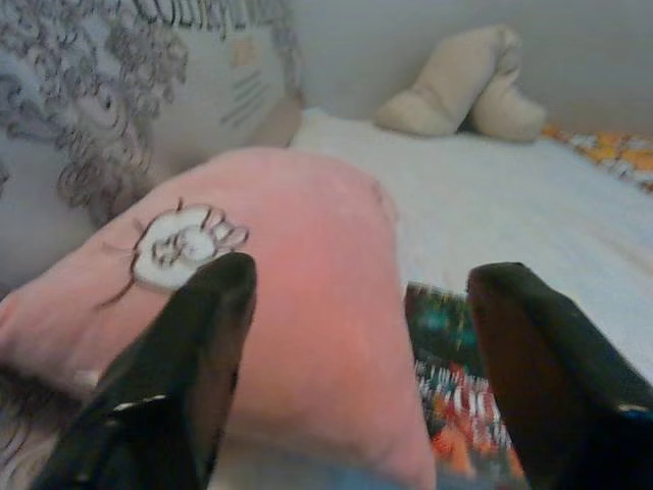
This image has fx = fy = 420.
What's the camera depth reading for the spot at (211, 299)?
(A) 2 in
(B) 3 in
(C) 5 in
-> (B)
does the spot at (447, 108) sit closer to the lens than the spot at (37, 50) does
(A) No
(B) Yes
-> (A)
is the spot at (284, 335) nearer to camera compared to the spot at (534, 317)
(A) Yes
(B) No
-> (B)
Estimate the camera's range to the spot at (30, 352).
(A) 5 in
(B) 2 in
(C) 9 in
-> (C)
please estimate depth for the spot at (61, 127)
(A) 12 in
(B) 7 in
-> (A)
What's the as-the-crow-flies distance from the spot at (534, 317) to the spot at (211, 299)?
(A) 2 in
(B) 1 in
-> (A)
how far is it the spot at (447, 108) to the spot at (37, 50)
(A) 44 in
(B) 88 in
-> (A)
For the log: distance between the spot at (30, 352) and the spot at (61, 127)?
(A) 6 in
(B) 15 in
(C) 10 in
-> (A)
